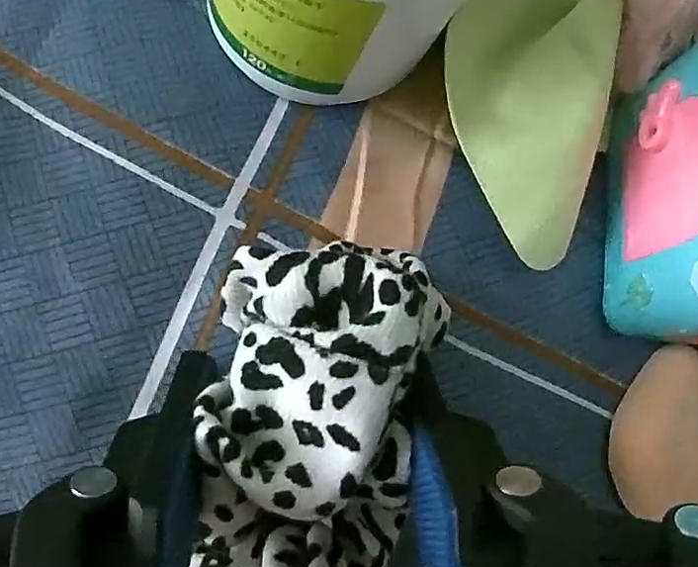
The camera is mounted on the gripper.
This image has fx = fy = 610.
For this image, determine the depth of the spot at pixel x=108, y=4. Answer in inches. Digits only.
Answer:
5.4
Less than 2 inches from the camera: is that where the spot at pixel x=409, y=304 is? True or false?
Answer:
false
which is deeper the spot at pixel x=38, y=190 or the spot at pixel x=254, y=428
Answer:
spot at pixel x=38, y=190
I'd like the distance from the camera to the spot at pixel x=198, y=149. Answer in inches. Digits only.
Answer:
5.5
Let me know the depth of the spot at pixel x=297, y=183. Answer in inches. Digits only.
Answer:
5.7
